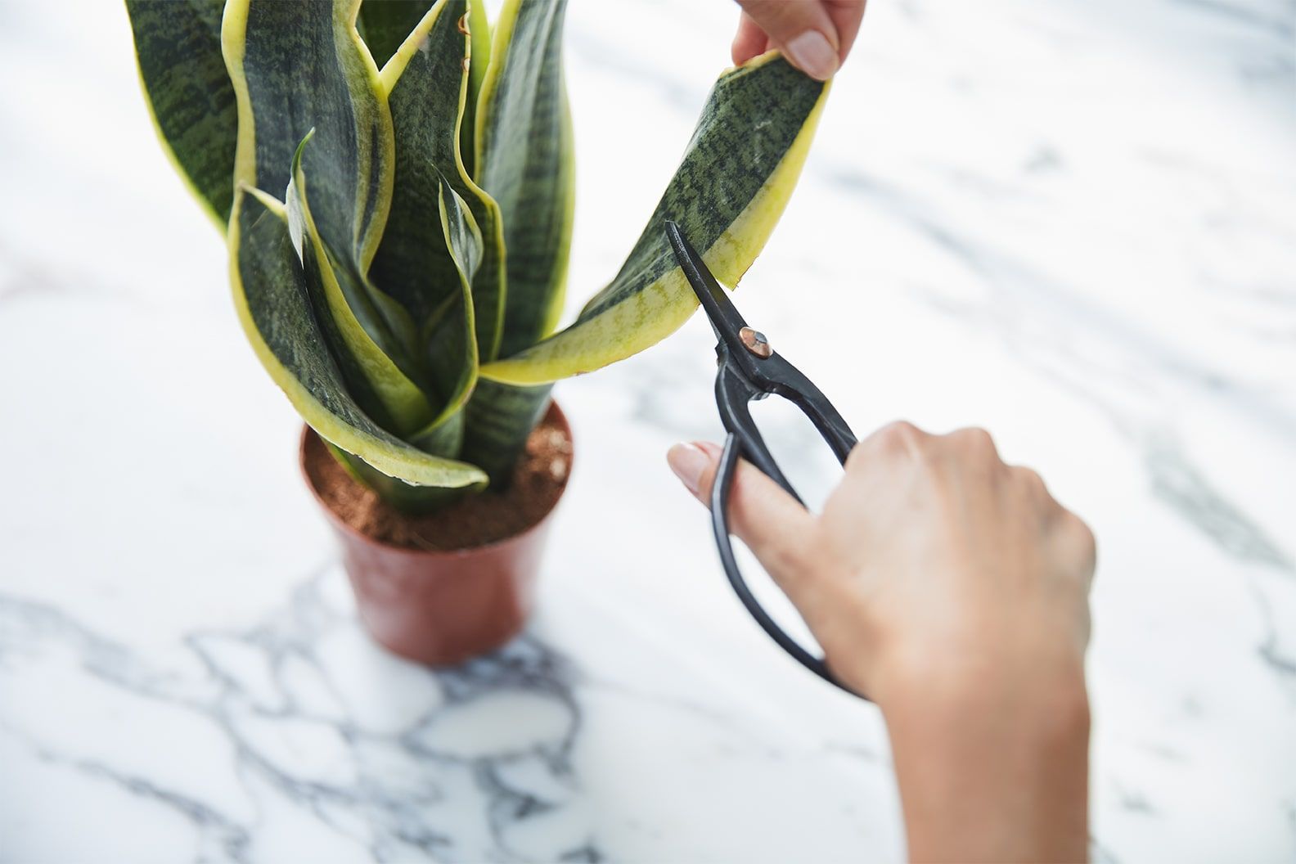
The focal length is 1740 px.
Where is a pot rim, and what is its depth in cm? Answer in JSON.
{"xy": [434, 552], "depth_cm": 67.2}
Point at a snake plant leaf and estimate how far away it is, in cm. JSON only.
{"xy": [705, 213], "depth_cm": 57.1}
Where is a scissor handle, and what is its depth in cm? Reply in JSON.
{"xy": [766, 465], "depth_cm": 55.7}
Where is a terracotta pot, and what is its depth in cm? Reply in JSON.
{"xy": [442, 584], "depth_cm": 69.3}
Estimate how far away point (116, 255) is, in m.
0.882
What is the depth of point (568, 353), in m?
0.579
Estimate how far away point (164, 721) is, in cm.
72.3
